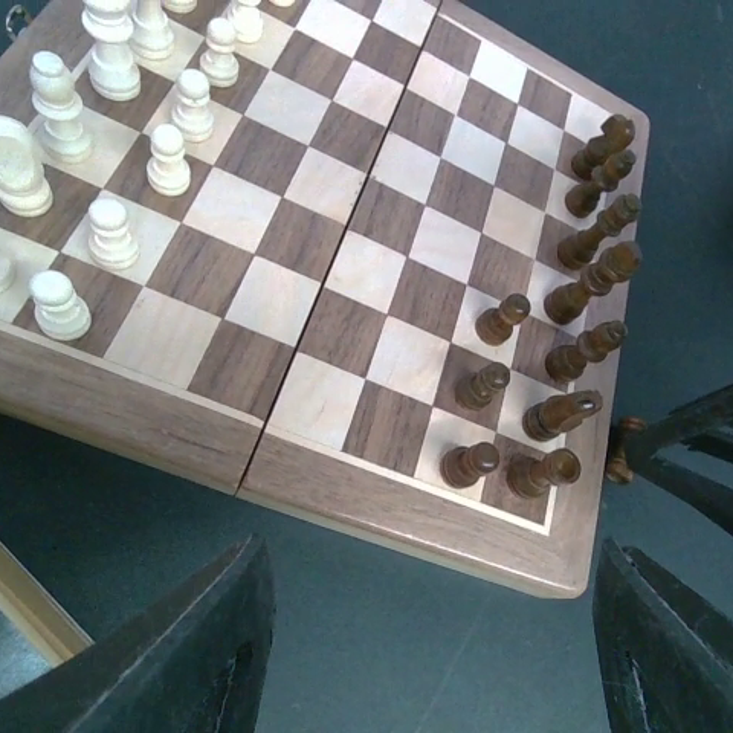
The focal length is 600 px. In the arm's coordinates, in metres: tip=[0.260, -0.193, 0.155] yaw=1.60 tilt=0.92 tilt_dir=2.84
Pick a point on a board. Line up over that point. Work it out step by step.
Board: pixel (283, 344)
Going straight down, the gripper lands at: (283, 604)
Gap right in the image ≈ -0.014 m
Gap up in the image ≈ 0.091 m
Image right, in the arm's axes = (cos(yaw), sin(yaw)) = (cos(1.60), sin(1.60)) = (-0.029, 1.000)
Image up, in the arm's axes = (-sin(yaw), cos(yaw)) = (-1.000, -0.029)
Move = gap right × image right + gap up × image up = -0.014 × (-0.029, 1.000) + 0.091 × (-1.000, -0.029) = (-0.091, -0.017) m
New position = tip + move = (0.260, -0.193) + (-0.091, -0.017) = (0.169, -0.210) m
Distance to move = √((-0.091)² + (-0.017)²) = 0.093 m
Lined up before moving (within 0.02 m)? 0.093 ≥ 0.02, so no
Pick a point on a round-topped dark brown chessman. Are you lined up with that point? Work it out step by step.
Round-topped dark brown chessman: pixel (463, 464)
Going straight down, the gripper lands at: (283, 604)
Gap right in the image ≈ 0.053 m
Gap up in the image ≈ 0.048 m
Image right, in the arm's axes = (cos(yaw), sin(yaw)) = (cos(1.60), sin(1.60)) = (-0.029, 1.000)
Image up, in the arm's axes = (-sin(yaw), cos(yaw)) = (-1.000, -0.029)
Move = gap right × image right + gap up × image up = 0.053 × (-0.029, 1.000) + 0.048 × (-1.000, -0.029) = (-0.050, 0.052) m
New position = tip + move = (0.260, -0.193) + (-0.050, 0.052) = (0.210, -0.141) m
Distance to move = √((-0.050)² + 0.052²) = 0.072 m
Lined up (within 0.02 m)? 0.072 ≥ 0.02, so no
